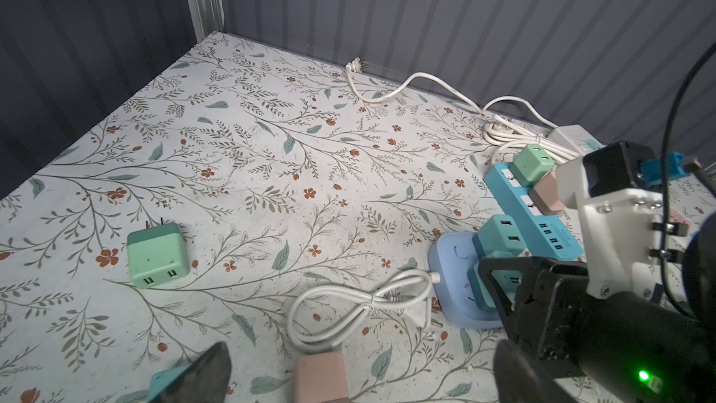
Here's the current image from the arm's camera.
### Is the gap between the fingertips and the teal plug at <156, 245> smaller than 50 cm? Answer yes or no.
yes

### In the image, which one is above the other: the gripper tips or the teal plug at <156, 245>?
the teal plug at <156, 245>

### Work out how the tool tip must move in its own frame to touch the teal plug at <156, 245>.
left by 18.5 cm, down by 5.9 cm and forward by 14.8 cm

